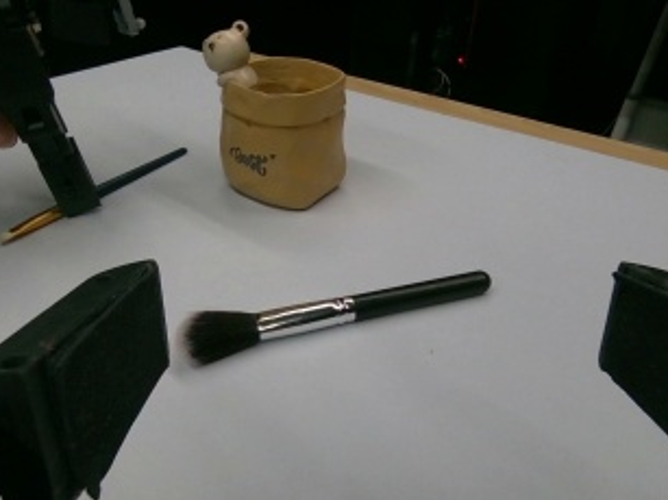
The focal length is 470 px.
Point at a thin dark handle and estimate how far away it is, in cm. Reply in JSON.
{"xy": [397, 298], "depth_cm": 22.7}
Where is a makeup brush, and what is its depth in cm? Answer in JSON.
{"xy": [220, 331], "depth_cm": 20.4}
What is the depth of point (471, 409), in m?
0.190
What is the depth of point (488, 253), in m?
0.274
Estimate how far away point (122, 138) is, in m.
0.400
